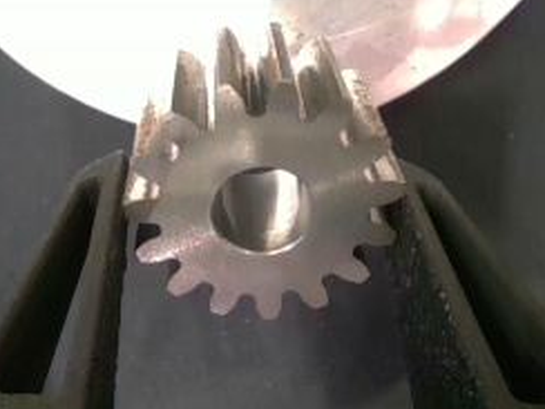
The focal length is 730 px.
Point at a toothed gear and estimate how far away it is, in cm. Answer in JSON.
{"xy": [260, 224], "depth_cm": 11.8}
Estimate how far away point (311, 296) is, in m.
0.120
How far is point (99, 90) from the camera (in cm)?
15.5
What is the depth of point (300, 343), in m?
0.196
